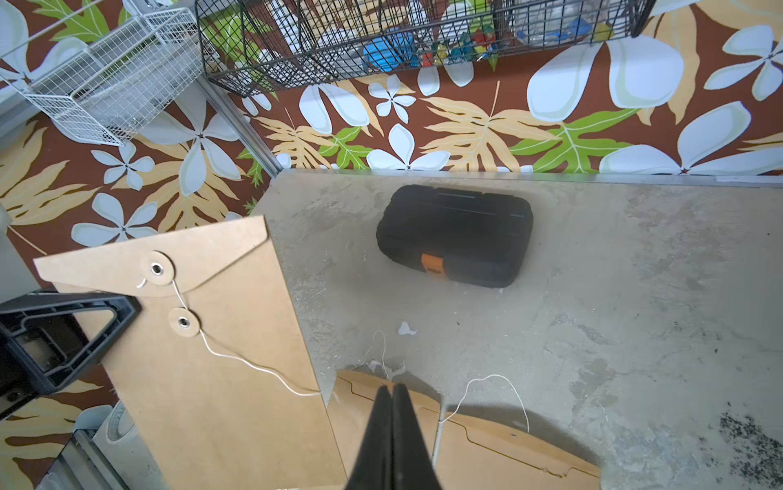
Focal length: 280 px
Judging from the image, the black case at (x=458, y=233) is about 10 inches long.
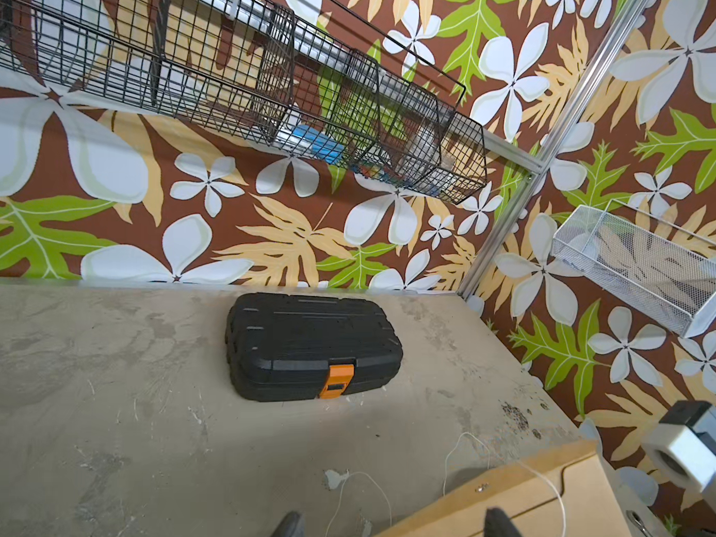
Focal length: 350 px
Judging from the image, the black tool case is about 9 inches long.
